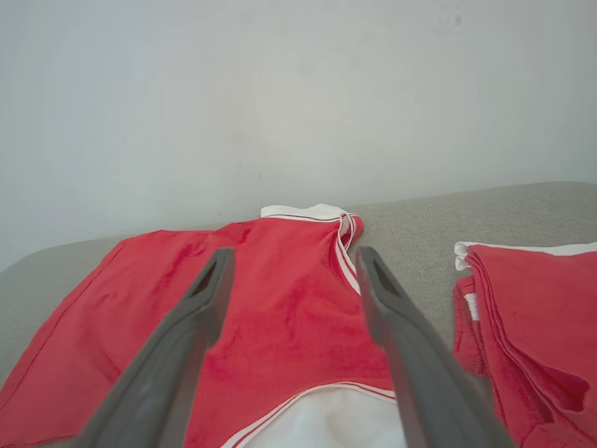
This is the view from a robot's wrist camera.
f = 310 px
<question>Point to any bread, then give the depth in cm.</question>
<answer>This photo doesn't show any bread.</answer>
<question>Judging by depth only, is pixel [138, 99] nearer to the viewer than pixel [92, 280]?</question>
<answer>No</answer>
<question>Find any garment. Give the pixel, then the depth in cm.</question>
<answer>[275, 305], 28.8 cm</answer>
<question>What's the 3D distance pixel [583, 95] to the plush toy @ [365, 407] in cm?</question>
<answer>There isn't a plush toy in this view.</answer>
